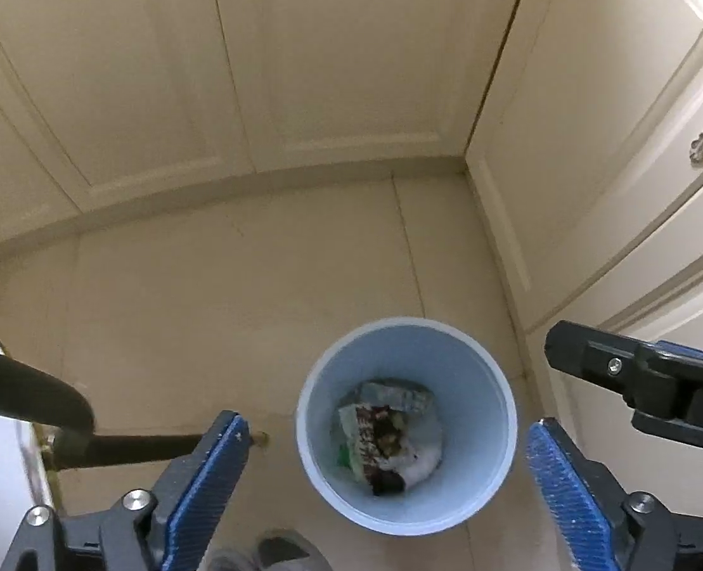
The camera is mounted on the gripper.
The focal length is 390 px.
From the camera's viewpoint, the closer of the cream cabinets at (358, 30) and the spot at (73, 343) is the cream cabinets at (358, 30).
The nearer to the camera, of the spot at (553, 237) and the beige tiled floor at (232, 326), is the spot at (553, 237).
From the lens, the spot at (482, 111) is about 74.5 centimetres away.
Comparing how far the spot at (687, 538) and the spot at (532, 19) are from the camera, the nearer is the spot at (687, 538).
Straight-line distance, the spot at (262, 137) to the cream cabinets at (358, 30): 28.4 centimetres.
The segment joining the beige tiled floor at (232, 326) and the spot at (482, 111) has a length of 64.6 centimetres.
The distance of the spot at (687, 538) from the spot at (553, 237) is about 67.3 centimetres.
